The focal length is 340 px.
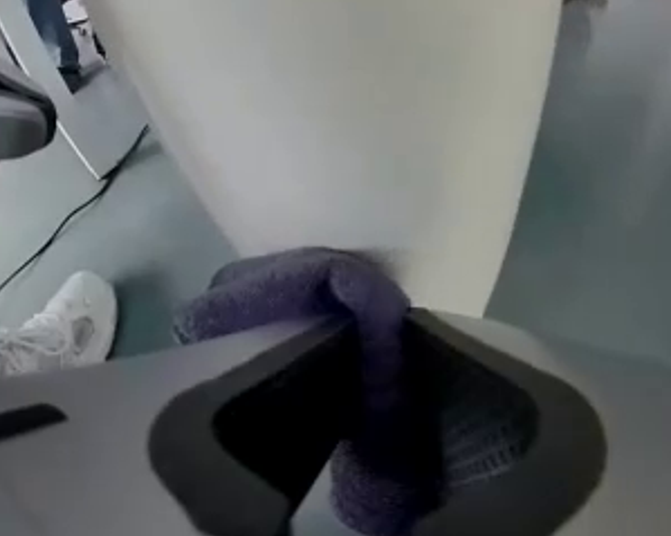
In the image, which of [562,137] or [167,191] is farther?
[167,191]

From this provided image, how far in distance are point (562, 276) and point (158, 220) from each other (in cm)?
58.1

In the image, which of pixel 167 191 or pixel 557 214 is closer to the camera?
pixel 557 214

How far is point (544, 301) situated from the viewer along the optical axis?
1.095 ft

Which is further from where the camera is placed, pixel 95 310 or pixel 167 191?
pixel 167 191

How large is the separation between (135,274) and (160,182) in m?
0.208

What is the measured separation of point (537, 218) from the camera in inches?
15.22

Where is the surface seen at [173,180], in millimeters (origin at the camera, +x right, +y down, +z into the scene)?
(-303, -145, 593)

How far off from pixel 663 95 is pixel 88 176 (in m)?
1.252

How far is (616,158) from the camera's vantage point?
1.298ft

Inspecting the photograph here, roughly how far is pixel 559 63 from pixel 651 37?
39.0cm

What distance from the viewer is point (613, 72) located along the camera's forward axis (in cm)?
49.8

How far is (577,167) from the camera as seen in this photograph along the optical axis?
1.337 feet

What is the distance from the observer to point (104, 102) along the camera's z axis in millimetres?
964

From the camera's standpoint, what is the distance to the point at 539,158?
436mm

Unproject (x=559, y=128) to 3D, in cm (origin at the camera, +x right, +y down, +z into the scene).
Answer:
(37.8, -21.0, 45.6)

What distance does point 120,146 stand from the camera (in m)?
0.728

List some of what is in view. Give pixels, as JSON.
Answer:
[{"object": "dark purple cloth", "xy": [373, 339]}]
